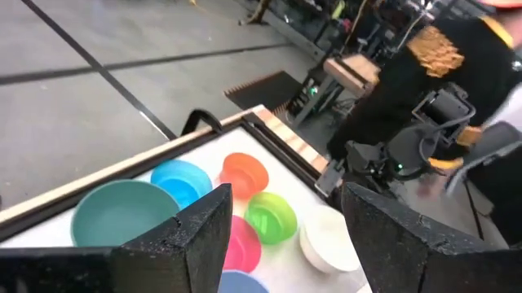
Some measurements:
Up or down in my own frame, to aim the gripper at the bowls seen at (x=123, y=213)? down
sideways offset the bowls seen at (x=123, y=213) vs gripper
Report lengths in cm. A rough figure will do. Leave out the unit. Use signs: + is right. -24
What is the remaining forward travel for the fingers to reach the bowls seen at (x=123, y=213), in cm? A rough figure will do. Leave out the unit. 27
